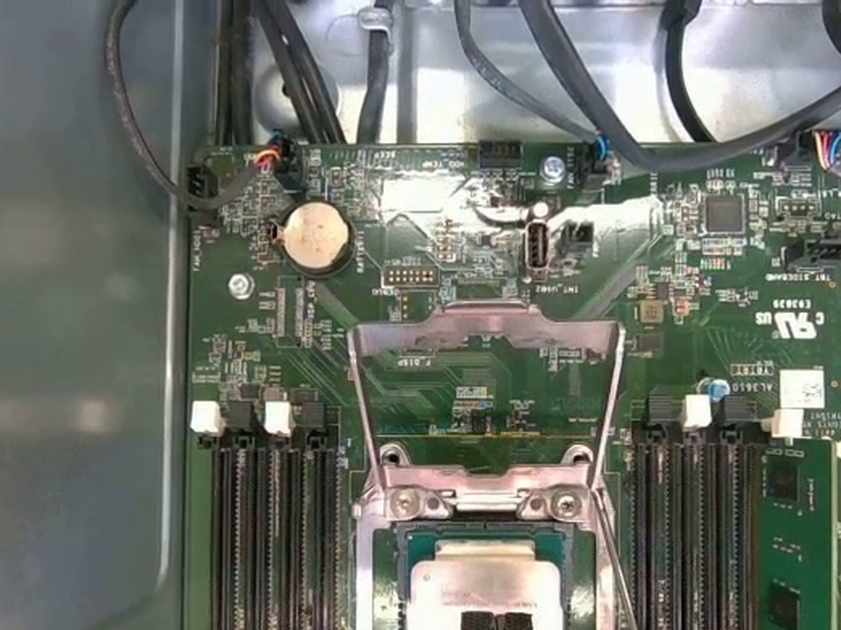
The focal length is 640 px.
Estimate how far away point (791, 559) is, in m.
0.166
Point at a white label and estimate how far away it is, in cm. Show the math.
Position in the image: (803, 387)
Edge pixels: (780, 389), (824, 389)
Span in the image = 824 - 780 = 44 px
Physical span ~ 1.3 cm
Distance from the camera = focal length * physical span / span in the image = 640 * 1.3 / 44 = 18.9 cm
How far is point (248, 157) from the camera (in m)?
0.195
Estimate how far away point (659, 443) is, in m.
0.183
